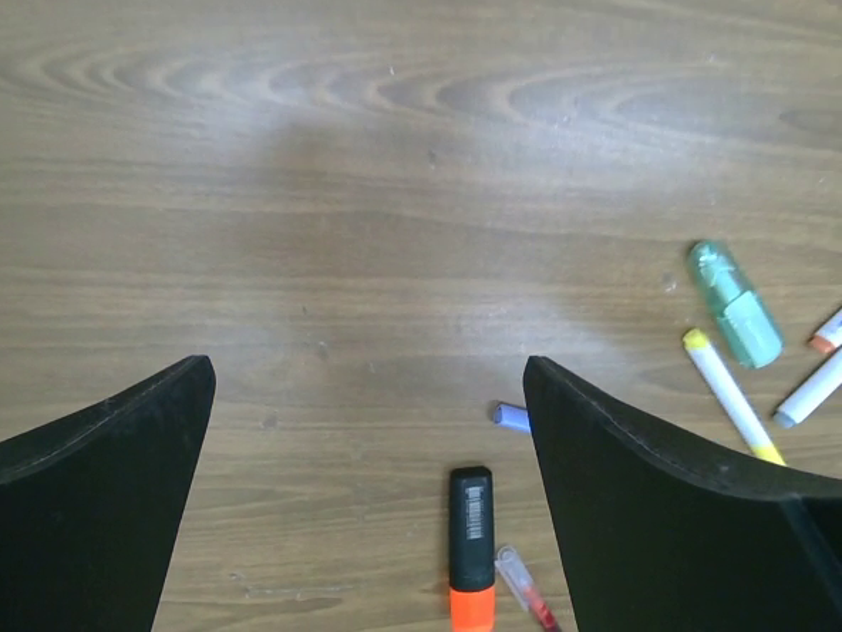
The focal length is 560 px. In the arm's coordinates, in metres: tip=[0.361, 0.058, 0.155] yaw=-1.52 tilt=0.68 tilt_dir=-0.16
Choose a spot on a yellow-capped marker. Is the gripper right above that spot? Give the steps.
Yellow-capped marker: at (697, 346)
Going straight down, the gripper lands at: (332, 277)
Error right in the picture: about 0.205 m
Error up in the picture: about -0.044 m
Picture right, in the arm's axes = (cos(yaw), sin(yaw)) = (cos(-1.52), sin(-1.52)) = (0.051, -0.999)
Picture up, in the arm's axes = (-sin(yaw), cos(yaw)) = (0.999, 0.051)
Move = error right * picture right + error up * picture up = 0.205 * (0.051, -0.999) + (-0.044) * (0.999, 0.051) = (-0.034, -0.207) m
New position = tip + move = (0.361, 0.058) + (-0.034, -0.207) = (0.327, -0.149) m
Length of the move = sqrt((-0.034)^2 + (-0.207)^2) = 0.210 m
Lined up (within 0.02 m)? 0.210 >= 0.02, so no
